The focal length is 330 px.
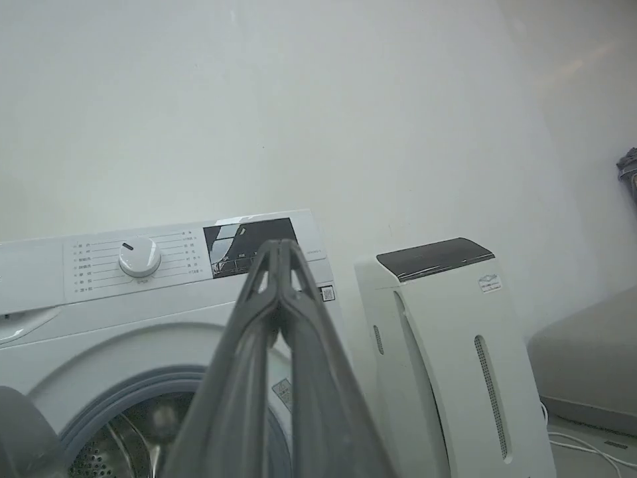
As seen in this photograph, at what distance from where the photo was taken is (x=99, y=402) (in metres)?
0.393

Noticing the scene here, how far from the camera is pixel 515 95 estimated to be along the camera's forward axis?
1.649 m

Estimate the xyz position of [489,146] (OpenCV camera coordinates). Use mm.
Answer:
(774, -423, 1533)

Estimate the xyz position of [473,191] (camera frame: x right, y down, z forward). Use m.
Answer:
(0.661, -0.205, 1.452)

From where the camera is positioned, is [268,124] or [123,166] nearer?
[123,166]

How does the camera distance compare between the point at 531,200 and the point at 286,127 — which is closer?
the point at 286,127

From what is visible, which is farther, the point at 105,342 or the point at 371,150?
the point at 371,150

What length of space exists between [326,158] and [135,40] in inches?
29.97

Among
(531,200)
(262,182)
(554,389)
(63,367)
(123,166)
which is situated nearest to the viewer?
(63,367)

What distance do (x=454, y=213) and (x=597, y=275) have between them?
0.915 m

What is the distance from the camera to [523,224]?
153.6 centimetres

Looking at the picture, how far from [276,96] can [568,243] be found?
1.536m

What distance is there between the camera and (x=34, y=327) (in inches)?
14.06

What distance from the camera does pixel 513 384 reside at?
2.964 ft

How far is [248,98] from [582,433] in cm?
166.4

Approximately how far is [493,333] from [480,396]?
166 millimetres

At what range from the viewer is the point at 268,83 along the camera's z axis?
1.161m

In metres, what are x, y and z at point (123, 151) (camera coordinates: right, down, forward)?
(-0.591, -0.265, 0.922)

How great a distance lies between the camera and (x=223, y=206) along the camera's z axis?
1.018m

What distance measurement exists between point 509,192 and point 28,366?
173.7cm

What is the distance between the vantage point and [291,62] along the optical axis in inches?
47.90

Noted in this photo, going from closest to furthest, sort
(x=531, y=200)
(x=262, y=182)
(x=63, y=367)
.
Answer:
1. (x=63, y=367)
2. (x=262, y=182)
3. (x=531, y=200)

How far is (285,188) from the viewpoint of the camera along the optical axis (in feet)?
3.662
